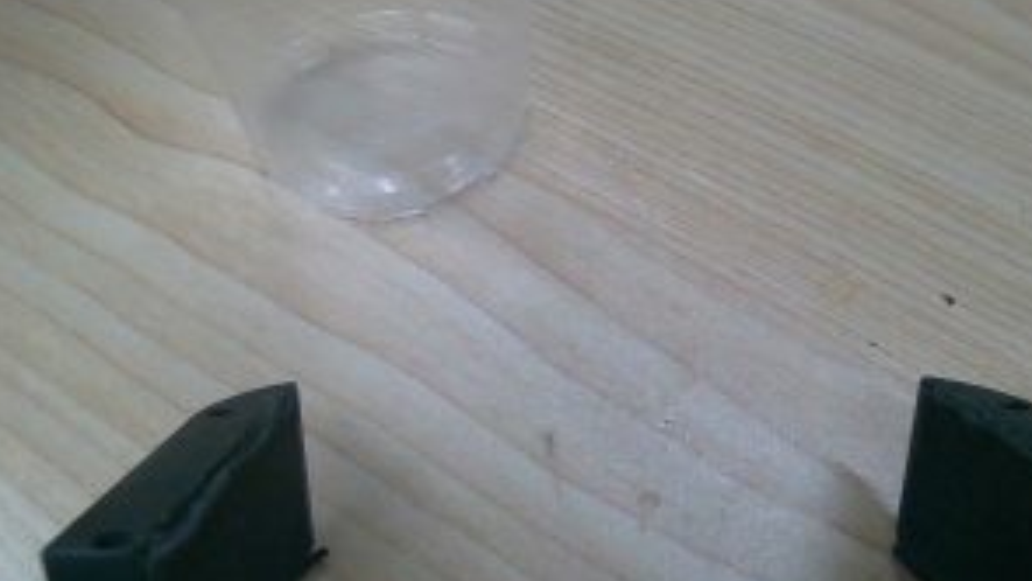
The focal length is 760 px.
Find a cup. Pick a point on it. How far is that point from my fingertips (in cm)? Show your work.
Where the fingertips would meet: at (597, 411), depth ≈ 11.2 cm
Cup: at (365, 40), depth ≈ 15.0 cm
Ahead = object depth - fingertip depth = 15.0 - 11.2 = 3.8 cm
Right of the fingertips ≈ -4.3 cm
Down from the fingertips ≈ -7.1 cm
Distance = √(ahead² + right² + down²) = √(3.8² + (-4.3)² + (-7.1)²) = 9.1 cm
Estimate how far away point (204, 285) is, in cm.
12.2
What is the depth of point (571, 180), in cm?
13.2
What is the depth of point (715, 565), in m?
0.100
